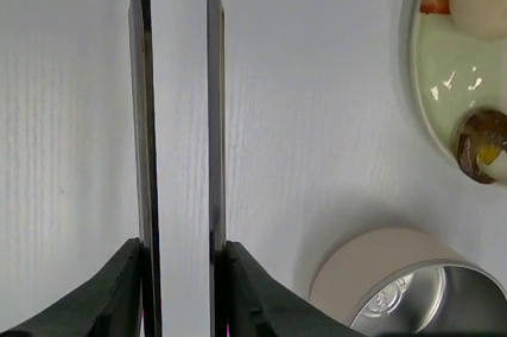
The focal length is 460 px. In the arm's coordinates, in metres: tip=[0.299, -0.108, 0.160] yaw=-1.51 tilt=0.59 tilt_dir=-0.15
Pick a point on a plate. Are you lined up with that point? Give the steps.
Plate: at (464, 72)
Spot straight below the gripper: (156, 152)
Error right in the image ~ 0.196 m
Error up in the image ~ 0.051 m
Image right, in the arm's axes = (cos(yaw), sin(yaw)) = (cos(-1.51), sin(-1.51)) = (0.061, -0.998)
Image up, in the arm's axes = (-sin(yaw), cos(yaw)) = (0.998, 0.061)
Move = error right * image right + error up * image up = 0.196 * (0.061, -0.998) + 0.051 * (0.998, 0.061) = (0.063, -0.192) m
Goal = tip + move = (0.299, -0.108) + (0.063, -0.192) = (0.362, -0.300) m
Distance to move = sqrt(0.063**2 + (-0.192)**2) = 0.202 m
Lined up (within 0.02 m)? 0.202 >= 0.02, so no
